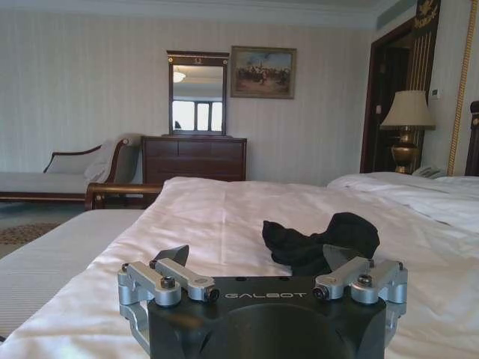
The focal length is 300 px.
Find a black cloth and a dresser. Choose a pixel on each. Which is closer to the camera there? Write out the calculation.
Black cloth: pixel (295, 250), depth ≈ 62.5 cm
Dresser: pixel (213, 157), depth ≈ 329.0 cm
Comparison: 62.5 < 329.0
Closer to the camera: black cloth
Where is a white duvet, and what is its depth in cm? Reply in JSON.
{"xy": [212, 216], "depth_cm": 98.2}
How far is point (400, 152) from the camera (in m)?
2.56
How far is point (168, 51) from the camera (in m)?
3.44
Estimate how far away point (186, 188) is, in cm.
150.8
